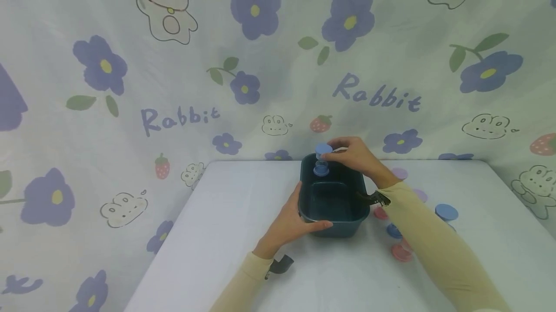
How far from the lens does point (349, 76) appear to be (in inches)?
21.30

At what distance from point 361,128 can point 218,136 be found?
1.688 feet

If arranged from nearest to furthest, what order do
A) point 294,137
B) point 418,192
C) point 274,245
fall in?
point 274,245
point 418,192
point 294,137

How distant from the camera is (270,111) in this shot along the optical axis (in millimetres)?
653

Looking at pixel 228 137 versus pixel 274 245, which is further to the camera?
pixel 228 137

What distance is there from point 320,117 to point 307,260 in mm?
454

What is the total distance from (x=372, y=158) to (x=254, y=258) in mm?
339

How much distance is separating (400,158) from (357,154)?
0.402m

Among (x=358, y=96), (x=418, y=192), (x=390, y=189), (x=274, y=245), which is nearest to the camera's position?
(x=390, y=189)

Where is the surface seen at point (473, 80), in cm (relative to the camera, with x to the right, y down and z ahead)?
(46.1, -20.7, 50.0)

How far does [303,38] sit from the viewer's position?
1.565 ft

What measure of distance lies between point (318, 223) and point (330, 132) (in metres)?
0.369

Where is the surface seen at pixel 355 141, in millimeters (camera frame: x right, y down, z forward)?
(155, -35, 459)

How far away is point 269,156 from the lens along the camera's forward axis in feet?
2.681

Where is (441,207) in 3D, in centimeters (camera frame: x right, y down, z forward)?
(36.2, 13.3, 47.4)

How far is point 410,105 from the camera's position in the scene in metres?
0.577

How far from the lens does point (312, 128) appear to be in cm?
68.6

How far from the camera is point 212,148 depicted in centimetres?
78.9

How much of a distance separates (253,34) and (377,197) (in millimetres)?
492

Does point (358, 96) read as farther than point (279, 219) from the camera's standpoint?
Yes

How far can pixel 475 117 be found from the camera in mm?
575

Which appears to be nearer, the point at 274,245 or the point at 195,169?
the point at 274,245

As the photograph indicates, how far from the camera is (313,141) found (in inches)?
28.89
